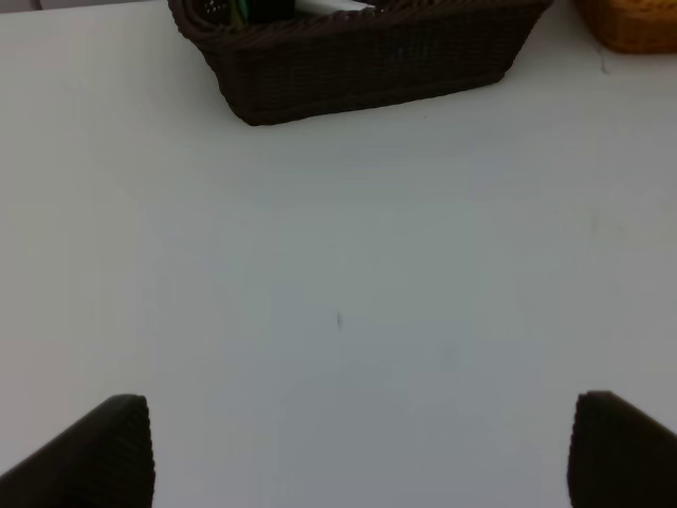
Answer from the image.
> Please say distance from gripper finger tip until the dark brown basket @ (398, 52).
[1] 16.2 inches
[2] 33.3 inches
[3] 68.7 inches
[1]
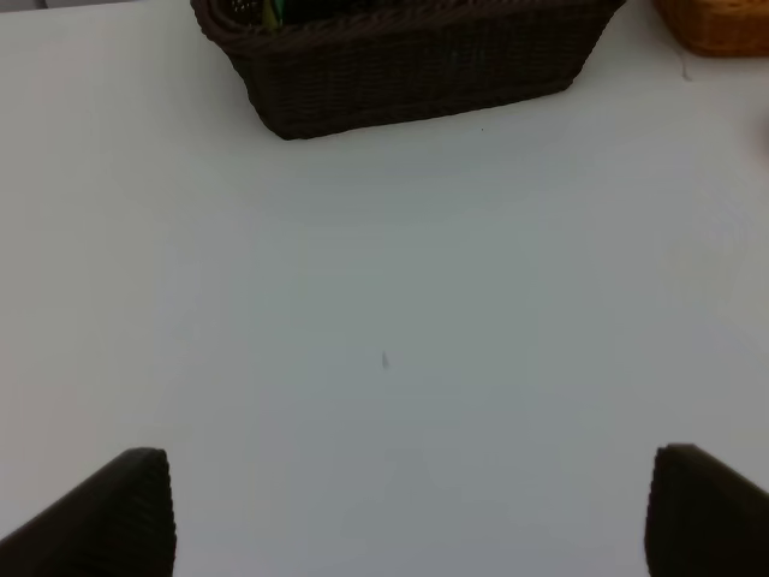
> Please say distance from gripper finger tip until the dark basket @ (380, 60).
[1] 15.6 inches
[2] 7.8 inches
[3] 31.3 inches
[1]
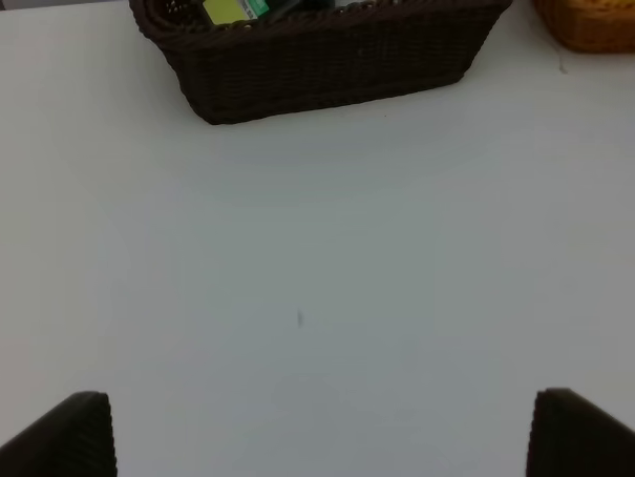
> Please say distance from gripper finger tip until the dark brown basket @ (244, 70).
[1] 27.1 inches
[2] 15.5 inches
[2]
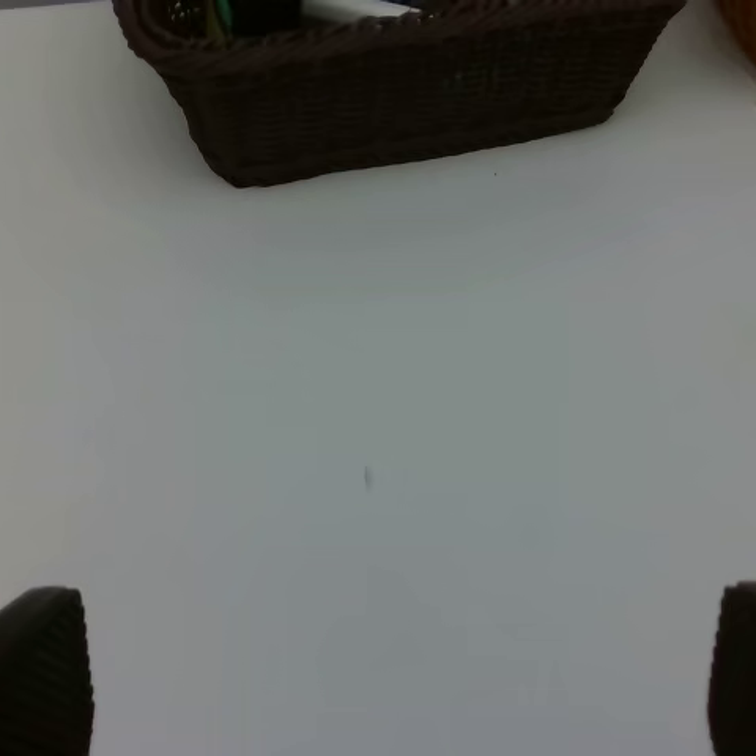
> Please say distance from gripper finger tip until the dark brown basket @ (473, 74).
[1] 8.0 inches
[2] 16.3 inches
[2]
